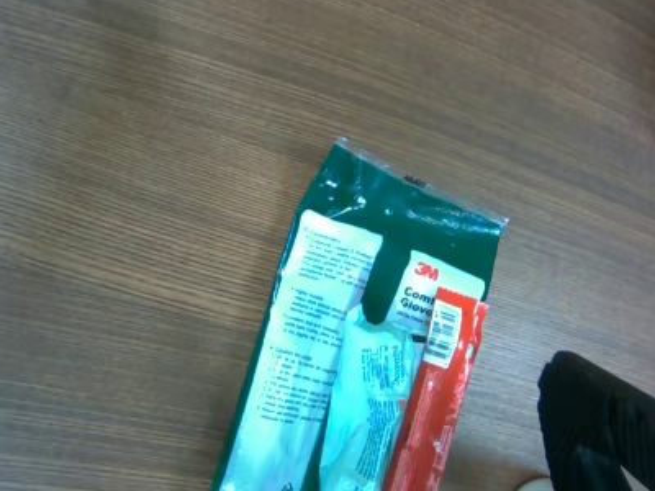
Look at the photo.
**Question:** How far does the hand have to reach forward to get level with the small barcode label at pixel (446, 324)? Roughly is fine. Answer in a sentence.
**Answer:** Looking down the gripper's axis, the fingertips are behind the small barcode label at pixel (446, 324) by 15 cm.

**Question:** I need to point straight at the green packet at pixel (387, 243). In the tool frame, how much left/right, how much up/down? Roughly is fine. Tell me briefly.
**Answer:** The gripper should go 7 cm right and 9 cm down.

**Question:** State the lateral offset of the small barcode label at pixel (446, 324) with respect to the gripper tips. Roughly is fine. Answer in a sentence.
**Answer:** The off-center distance of the small barcode label at pixel (446, 324) from the gripper centerline is 10 cm right.

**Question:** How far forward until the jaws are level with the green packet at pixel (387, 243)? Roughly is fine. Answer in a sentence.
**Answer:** In the pointing direction, the distance still to close between the jaws and the green packet at pixel (387, 243) is 20 cm.

